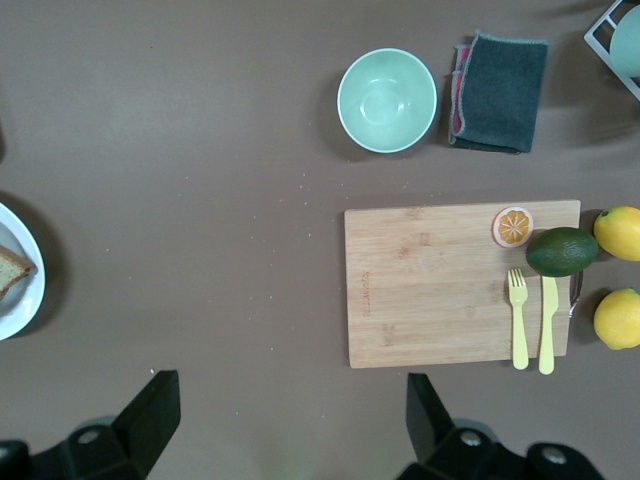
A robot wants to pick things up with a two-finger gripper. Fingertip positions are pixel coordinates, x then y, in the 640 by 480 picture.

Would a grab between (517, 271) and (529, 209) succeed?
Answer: No

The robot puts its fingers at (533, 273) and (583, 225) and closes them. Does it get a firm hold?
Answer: Yes

